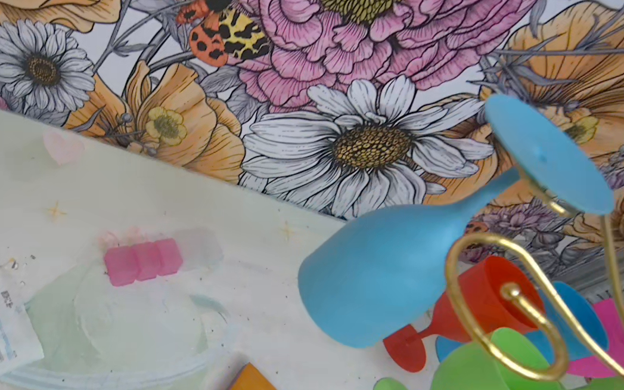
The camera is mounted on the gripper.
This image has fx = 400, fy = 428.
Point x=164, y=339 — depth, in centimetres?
40.5 centimetres
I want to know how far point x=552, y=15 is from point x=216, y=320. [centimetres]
47.8 centimetres
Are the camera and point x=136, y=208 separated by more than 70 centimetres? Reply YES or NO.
NO
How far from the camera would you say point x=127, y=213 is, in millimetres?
465 millimetres
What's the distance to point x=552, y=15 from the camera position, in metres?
0.530 metres
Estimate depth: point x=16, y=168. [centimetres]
40.9 centimetres
